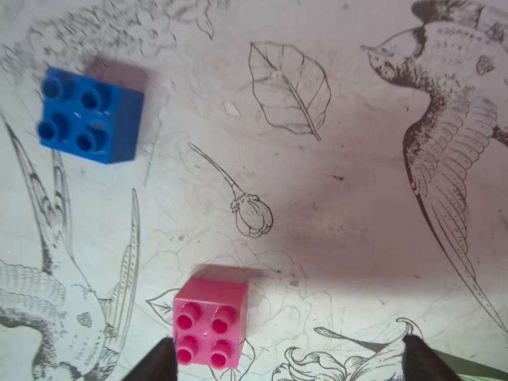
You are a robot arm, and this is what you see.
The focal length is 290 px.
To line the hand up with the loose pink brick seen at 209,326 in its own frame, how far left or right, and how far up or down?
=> left by 3.7 cm, down by 2.1 cm
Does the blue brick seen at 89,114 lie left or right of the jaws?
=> left
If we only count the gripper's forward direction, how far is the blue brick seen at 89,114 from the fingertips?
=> 5.8 cm
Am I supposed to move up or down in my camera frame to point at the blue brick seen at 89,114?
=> up
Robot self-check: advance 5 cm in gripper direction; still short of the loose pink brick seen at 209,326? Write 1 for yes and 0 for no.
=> 0
